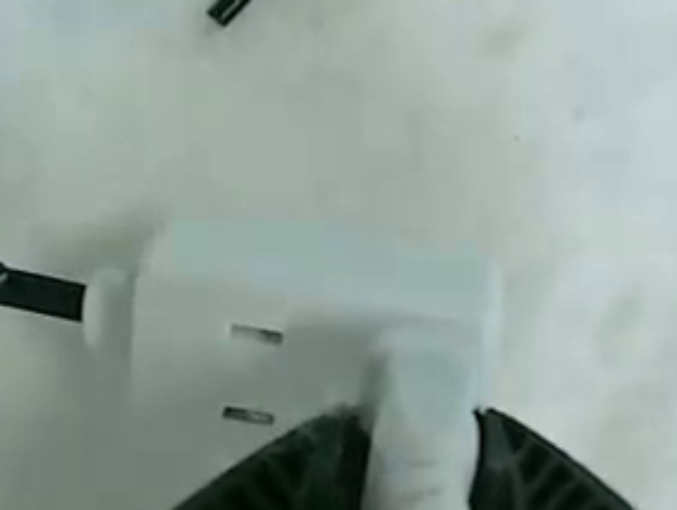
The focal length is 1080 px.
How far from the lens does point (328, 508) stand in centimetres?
11.9

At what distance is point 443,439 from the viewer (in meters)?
0.127

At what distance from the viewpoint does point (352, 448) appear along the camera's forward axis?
0.423 ft

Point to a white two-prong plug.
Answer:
[419, 408]

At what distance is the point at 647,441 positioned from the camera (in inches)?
7.33

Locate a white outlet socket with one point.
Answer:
(309, 322)
